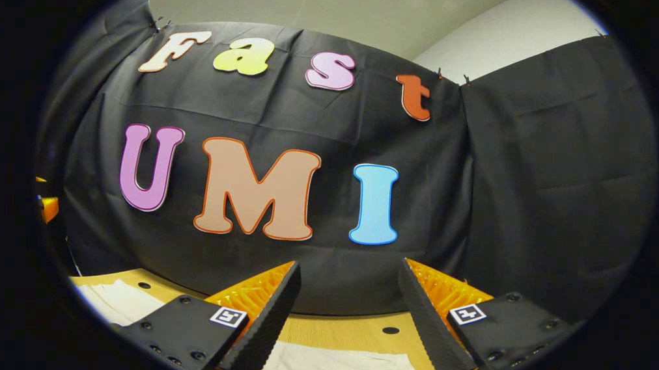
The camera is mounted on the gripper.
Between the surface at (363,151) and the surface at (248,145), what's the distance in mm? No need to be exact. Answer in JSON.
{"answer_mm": 357}
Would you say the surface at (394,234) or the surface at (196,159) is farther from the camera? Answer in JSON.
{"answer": "surface at (394,234)"}
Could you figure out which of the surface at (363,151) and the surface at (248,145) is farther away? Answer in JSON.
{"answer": "surface at (363,151)"}
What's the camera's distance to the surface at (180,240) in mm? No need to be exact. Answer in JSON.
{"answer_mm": 492}
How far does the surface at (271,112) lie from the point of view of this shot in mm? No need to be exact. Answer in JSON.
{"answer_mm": 584}
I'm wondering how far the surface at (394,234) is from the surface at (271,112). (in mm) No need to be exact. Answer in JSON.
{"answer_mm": 591}
